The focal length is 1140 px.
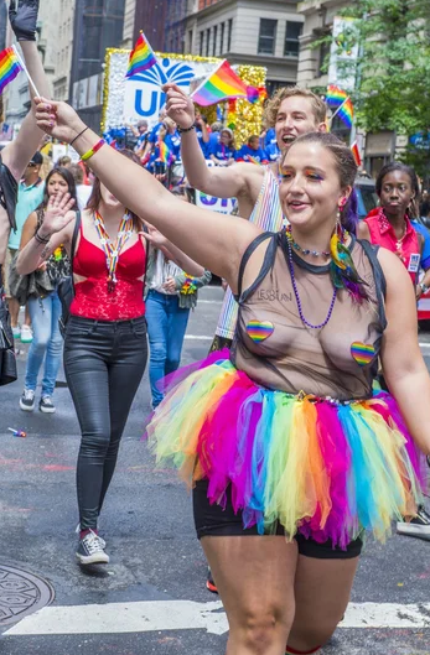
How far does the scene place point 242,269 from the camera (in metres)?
3.55

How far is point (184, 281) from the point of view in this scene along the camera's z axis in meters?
8.36

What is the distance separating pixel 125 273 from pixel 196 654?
2.15m

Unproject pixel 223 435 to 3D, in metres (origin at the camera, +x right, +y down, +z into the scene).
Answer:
(0.03, 0.32, 3.36)

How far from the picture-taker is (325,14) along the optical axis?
5085 cm

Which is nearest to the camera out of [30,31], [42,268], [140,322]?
[30,31]

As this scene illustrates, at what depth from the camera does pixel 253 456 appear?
3.30 metres

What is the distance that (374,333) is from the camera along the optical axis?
3.53 m

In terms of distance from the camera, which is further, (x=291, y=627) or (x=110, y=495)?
(x=110, y=495)

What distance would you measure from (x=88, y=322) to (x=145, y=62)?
10140mm

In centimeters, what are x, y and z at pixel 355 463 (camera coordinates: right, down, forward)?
(41, 40, 334)

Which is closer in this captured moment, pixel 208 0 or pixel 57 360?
pixel 57 360

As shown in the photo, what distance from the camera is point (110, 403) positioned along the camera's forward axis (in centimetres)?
578

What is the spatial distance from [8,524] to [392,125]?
2552 cm

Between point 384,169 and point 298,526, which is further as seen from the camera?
point 384,169

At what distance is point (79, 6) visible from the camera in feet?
211

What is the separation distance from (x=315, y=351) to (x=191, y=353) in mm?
8734

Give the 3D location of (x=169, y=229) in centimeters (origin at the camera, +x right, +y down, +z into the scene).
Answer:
(-14, -30, 348)

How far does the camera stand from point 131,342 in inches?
230

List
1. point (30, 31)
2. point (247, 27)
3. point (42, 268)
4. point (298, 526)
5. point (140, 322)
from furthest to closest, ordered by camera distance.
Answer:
point (247, 27)
point (42, 268)
point (140, 322)
point (30, 31)
point (298, 526)

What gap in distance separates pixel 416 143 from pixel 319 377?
29358mm

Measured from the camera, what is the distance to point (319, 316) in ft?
11.5

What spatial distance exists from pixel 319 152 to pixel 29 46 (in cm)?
144
